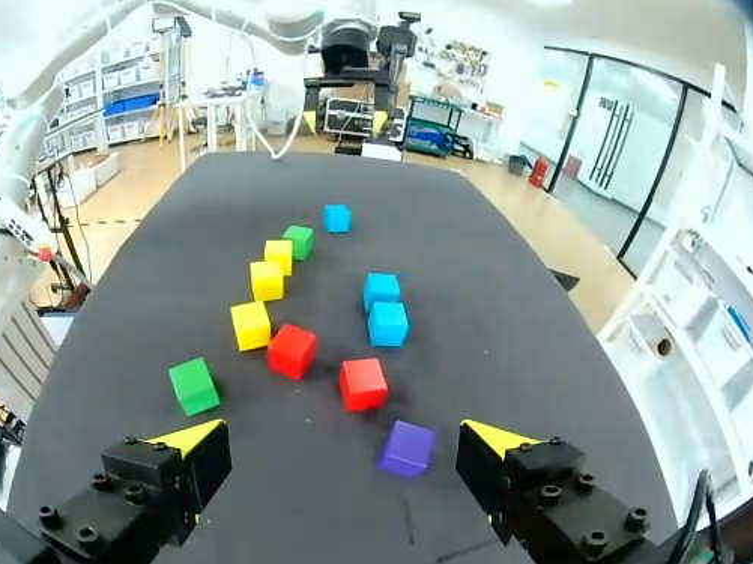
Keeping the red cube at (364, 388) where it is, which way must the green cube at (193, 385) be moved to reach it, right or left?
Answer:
right
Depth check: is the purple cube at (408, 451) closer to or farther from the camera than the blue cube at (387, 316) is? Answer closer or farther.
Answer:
closer
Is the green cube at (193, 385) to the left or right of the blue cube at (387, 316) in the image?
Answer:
left
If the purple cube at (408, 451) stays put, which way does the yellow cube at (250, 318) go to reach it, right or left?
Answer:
right
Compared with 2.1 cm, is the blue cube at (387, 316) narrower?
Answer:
no
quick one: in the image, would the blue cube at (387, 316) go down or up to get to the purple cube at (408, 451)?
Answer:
down
